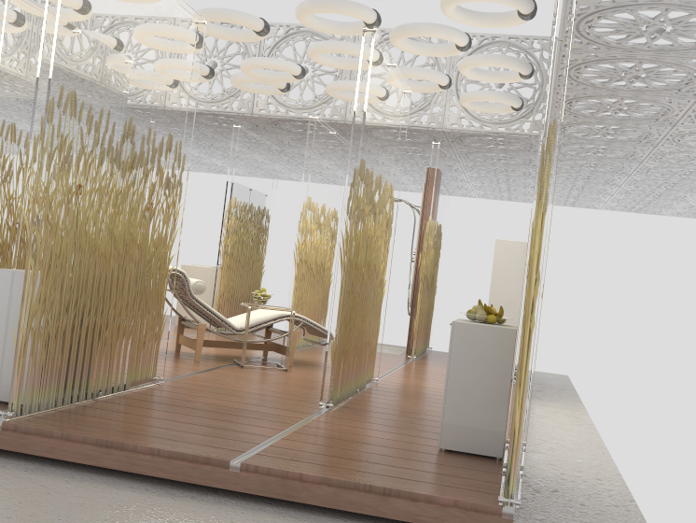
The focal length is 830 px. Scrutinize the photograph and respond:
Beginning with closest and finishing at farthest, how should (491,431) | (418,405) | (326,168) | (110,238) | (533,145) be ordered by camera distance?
(491,431), (110,238), (418,405), (326,168), (533,145)

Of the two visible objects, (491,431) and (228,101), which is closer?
(491,431)

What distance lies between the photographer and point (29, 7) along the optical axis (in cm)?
592

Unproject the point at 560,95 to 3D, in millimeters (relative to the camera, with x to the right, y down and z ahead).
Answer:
(978, -764, 3811)

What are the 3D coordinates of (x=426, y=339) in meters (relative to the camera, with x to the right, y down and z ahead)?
(1.03, 1.02, 10.79)

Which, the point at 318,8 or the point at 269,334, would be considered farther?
the point at 269,334

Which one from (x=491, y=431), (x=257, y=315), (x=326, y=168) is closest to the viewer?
(x=491, y=431)

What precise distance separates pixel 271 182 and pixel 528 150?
3.60 metres

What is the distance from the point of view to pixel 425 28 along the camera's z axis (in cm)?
696

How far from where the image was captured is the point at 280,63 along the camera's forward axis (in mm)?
8784

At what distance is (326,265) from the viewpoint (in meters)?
10.2

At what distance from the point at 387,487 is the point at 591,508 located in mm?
1370

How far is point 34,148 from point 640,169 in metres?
9.07

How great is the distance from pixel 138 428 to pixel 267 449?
2.32ft

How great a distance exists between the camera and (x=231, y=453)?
3993 millimetres

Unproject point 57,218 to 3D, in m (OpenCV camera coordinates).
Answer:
(-1.52, -0.23, 4.34)

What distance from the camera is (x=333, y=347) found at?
18.5 ft

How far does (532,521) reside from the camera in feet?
13.2

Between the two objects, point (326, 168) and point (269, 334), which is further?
point (326, 168)

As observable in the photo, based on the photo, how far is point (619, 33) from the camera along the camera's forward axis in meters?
5.71

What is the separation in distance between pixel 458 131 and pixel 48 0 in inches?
258

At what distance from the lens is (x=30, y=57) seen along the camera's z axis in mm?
6002

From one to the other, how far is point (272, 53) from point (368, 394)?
5639 millimetres
